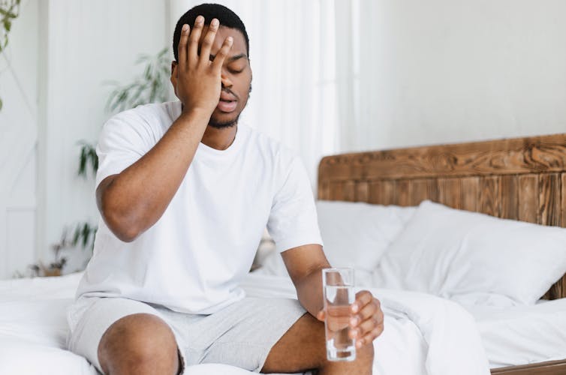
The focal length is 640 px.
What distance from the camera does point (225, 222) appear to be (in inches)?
55.0

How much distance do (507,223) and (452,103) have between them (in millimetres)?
735

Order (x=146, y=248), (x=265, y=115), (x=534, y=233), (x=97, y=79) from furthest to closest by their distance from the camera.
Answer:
(x=97, y=79) > (x=265, y=115) > (x=534, y=233) > (x=146, y=248)

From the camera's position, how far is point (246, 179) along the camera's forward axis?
1462 mm

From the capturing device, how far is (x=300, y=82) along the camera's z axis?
345 centimetres

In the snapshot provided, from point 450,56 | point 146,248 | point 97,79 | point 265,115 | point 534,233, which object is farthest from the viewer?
point 97,79

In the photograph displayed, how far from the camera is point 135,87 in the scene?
428 centimetres

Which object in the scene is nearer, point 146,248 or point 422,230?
point 146,248

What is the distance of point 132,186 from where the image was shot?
1146 millimetres

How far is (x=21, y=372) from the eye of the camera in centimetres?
105

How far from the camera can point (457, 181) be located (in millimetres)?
2604

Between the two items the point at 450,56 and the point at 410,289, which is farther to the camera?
the point at 450,56

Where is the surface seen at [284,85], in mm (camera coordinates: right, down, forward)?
(6, -566, 3533)

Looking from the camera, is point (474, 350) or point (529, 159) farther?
point (529, 159)

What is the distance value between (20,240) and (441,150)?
9.42 feet

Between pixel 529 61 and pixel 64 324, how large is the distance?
1.97 metres

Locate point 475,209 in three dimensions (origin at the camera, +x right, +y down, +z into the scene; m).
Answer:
(0.77, 0.09, 2.53)

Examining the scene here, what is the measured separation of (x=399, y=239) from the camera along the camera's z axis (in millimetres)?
2562

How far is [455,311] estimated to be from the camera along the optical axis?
1.54 meters

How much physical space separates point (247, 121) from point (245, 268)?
7.75 feet

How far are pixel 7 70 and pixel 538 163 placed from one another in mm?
3325

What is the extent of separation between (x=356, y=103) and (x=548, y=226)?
1.28 m

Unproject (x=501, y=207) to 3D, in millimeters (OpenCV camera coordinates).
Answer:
(835, 76, 2432)
